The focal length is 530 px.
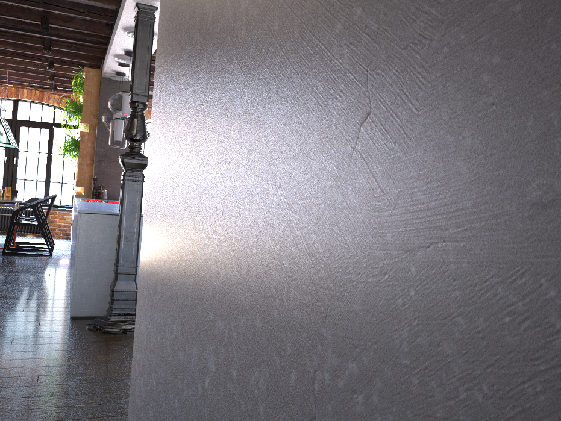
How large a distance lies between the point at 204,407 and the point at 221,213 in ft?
1.34

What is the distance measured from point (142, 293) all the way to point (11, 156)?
8.91m

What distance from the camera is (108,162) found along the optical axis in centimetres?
701

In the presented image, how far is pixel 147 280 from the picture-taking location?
2.00 m

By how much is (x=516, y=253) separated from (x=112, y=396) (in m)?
2.71

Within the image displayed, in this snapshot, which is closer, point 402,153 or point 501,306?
point 501,306

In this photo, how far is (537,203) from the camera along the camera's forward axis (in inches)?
14.1

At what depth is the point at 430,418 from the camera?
448 millimetres

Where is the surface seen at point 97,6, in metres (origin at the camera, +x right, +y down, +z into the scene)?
(-1.74, -1.93, 5.09)

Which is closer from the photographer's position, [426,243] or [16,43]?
[426,243]

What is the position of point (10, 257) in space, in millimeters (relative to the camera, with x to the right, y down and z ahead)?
(-3465, 603, 6936)

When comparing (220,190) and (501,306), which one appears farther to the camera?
(220,190)

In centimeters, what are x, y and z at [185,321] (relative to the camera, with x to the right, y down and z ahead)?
(-24, 28, 135)

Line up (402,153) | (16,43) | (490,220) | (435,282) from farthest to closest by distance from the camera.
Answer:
1. (16,43)
2. (402,153)
3. (435,282)
4. (490,220)

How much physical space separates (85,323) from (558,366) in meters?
4.15

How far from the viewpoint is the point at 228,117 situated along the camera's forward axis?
111 centimetres

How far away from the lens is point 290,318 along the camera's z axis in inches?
29.0

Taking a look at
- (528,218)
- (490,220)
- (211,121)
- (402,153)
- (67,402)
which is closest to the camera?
(528,218)

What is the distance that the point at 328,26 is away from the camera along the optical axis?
2.26 ft

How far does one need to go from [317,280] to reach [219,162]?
554 mm

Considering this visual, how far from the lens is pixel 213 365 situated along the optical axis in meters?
1.08

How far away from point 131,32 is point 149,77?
3.70 ft

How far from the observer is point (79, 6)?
16.5 feet
